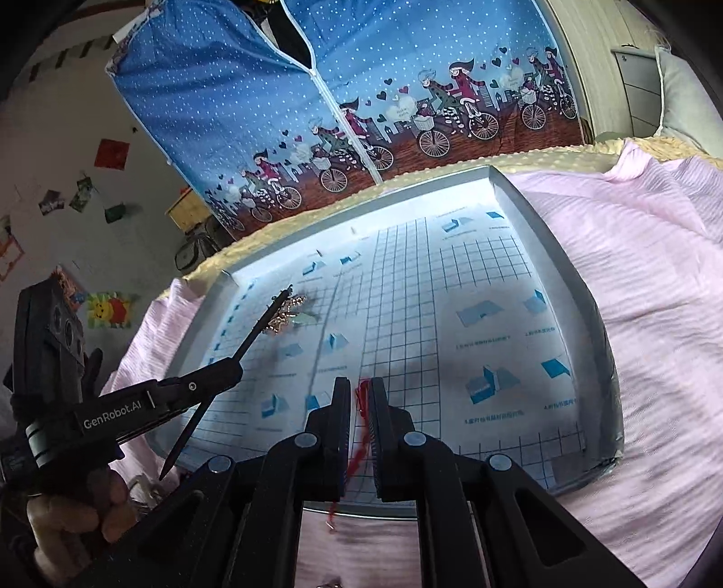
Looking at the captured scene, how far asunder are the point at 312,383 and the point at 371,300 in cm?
7.5

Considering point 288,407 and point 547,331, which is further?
point 288,407

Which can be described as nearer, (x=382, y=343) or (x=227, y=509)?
(x=227, y=509)

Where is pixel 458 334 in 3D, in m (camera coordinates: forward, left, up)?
(0.155, -0.059, -0.011)

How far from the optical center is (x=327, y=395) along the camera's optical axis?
17.4 cm

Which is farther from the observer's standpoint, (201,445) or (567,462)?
(201,445)

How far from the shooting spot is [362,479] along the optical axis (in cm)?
12.4

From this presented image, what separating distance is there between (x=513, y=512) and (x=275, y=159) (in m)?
1.053

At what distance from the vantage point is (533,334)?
13.0 centimetres

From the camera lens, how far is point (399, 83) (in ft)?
1.897

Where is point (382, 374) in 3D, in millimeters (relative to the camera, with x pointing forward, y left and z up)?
(164, -15, -35)

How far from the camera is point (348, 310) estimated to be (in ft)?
0.708

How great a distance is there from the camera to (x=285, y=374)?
0.206m

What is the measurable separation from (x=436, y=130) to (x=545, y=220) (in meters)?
0.713

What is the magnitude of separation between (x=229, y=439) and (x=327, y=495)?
165mm

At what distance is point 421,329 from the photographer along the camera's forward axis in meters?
0.170

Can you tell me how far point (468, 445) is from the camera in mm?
114

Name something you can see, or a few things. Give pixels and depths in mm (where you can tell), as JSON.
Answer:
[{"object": "red cord bracelet", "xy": [357, 452]}, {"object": "hair stick", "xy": [283, 314], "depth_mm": 250}, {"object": "tray", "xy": [583, 290], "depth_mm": 97}]
